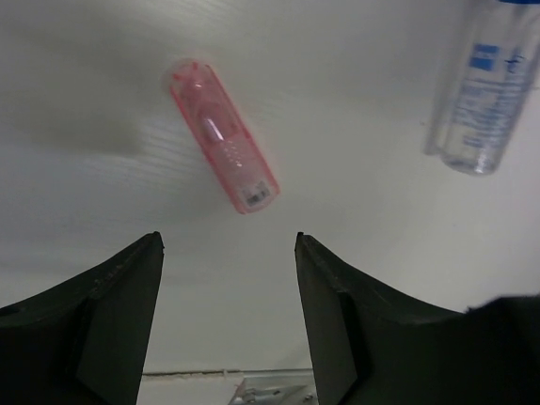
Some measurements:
The remaining forward travel before the fingers are even with the pink marker is 5 centimeters.
